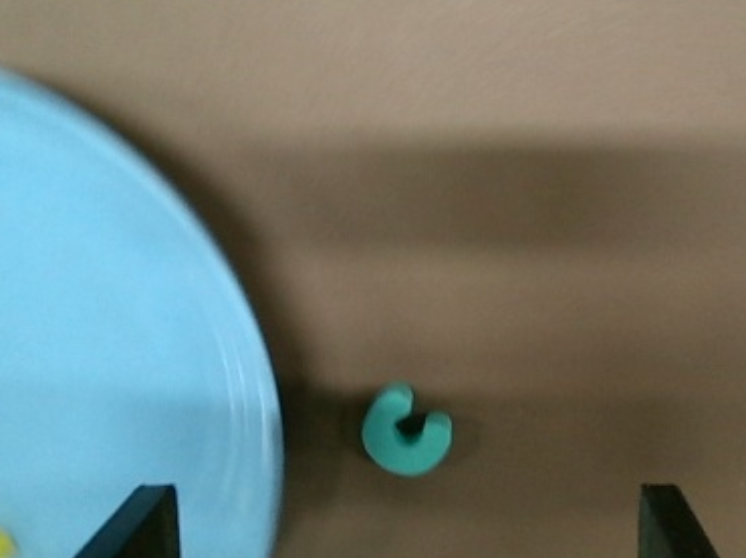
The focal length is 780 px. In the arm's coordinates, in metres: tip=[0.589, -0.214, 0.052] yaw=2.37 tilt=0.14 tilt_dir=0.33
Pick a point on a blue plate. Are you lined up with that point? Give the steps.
Blue plate: pixel (35, 339)
Spot straight below the gripper: (436, 382)
Offset right in the image ≈ -0.115 m
Offset up in the image ≈ 0.014 m
Image right, in the arm's axes = (cos(yaw), sin(yaw)) = (cos(2.37), sin(2.37)) = (-0.717, 0.697)
Image up, in the arm's axes = (-sin(yaw), cos(yaw)) = (-0.697, -0.717)
Move = offset right × image right + offset up × image up = -0.115 × (-0.717, 0.697) + 0.014 × (-0.697, -0.717) = (0.073, -0.090) m
Target = tip + move = (0.589, -0.214) + (0.073, -0.090) = (0.662, -0.304) m
Distance to move = √(0.073² + (-0.090)²) = 0.116 m
Lined up (within 0.02 m)? 0.116 ≥ 0.02, so no
